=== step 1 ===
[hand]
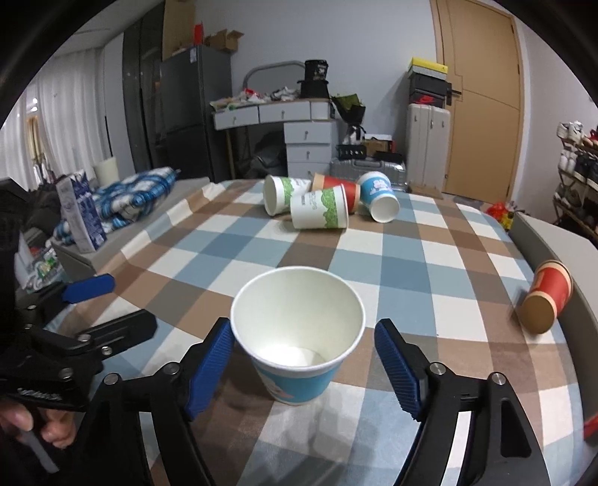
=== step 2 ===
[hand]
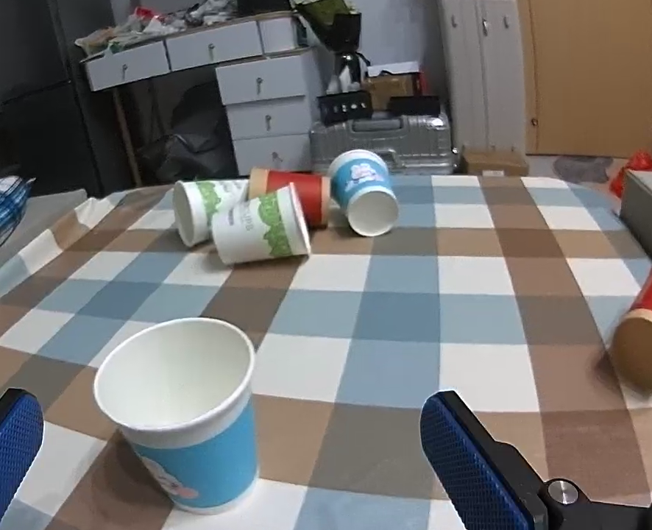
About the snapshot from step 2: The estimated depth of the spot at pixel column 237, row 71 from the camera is 62.5 inches.
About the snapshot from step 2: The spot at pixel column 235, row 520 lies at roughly 7.7 inches from the camera.
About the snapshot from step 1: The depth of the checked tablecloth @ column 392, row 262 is 11.3 inches.
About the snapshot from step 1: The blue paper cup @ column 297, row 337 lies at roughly 6.6 inches from the camera.
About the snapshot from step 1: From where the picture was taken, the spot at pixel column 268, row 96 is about 57.0 inches away.
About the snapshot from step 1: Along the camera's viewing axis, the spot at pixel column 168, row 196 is 16.6 inches out.
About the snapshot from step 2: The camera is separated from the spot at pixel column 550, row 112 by 73.4 inches.
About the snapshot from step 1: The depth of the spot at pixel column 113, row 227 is 11.8 inches.
